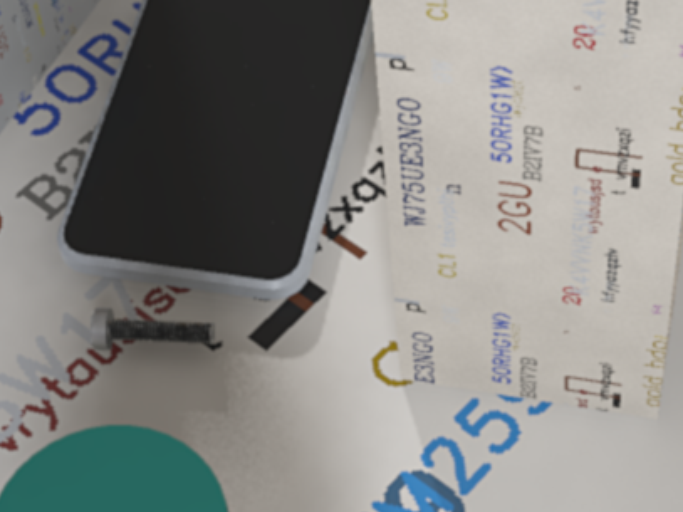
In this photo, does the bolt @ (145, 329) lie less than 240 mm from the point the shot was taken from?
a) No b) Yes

a)

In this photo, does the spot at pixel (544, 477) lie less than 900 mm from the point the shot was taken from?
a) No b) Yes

b)

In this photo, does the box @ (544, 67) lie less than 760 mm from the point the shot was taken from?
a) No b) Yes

b)

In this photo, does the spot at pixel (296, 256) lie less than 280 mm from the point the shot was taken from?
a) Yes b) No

b)

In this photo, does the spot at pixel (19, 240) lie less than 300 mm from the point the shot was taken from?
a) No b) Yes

a)

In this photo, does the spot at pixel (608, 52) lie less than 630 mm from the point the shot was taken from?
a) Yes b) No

a)

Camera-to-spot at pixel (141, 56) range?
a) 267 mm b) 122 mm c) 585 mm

c)

